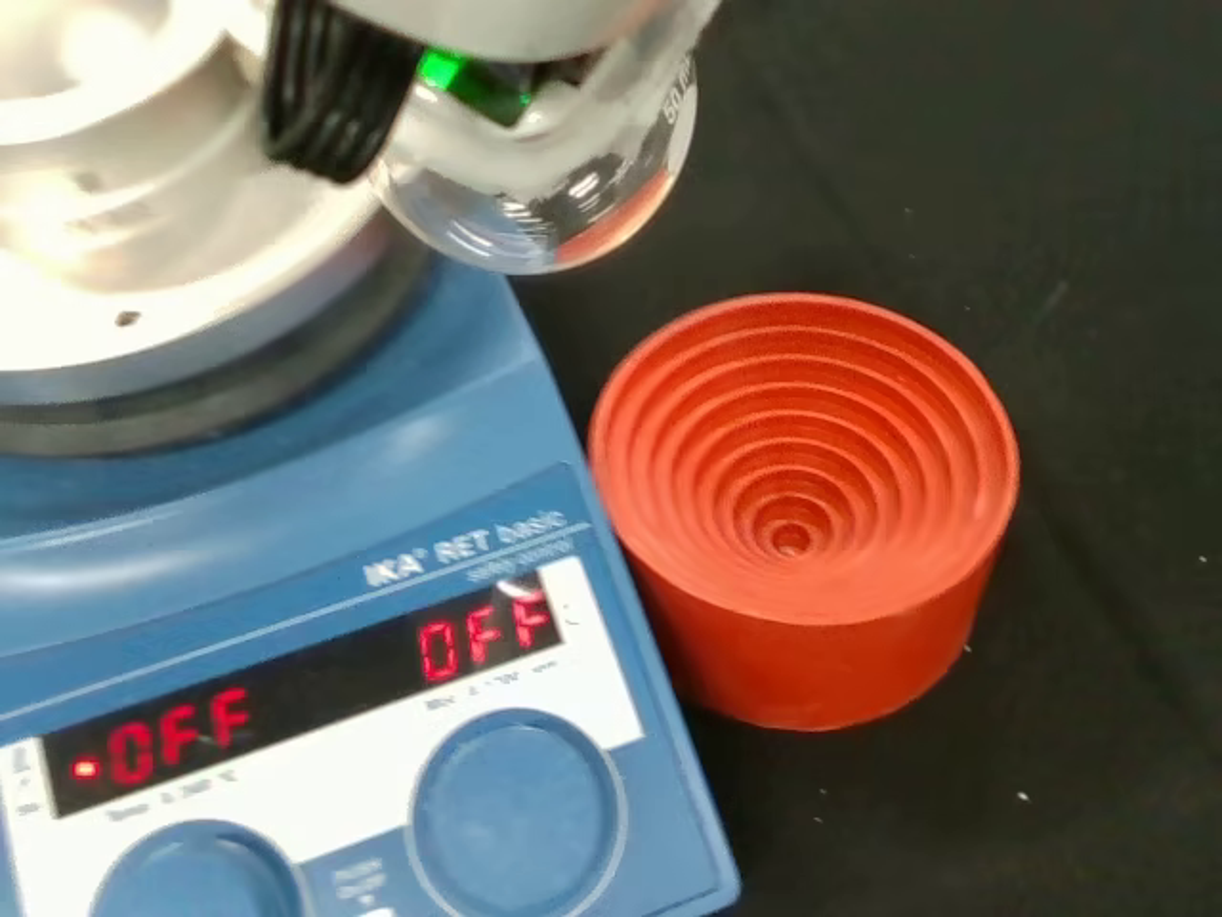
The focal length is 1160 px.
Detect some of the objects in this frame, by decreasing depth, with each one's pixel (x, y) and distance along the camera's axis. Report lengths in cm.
- orange round flask stand: [810, 499], 28.6 cm
- blue hotplate stirrer: [380, 644], 23.5 cm

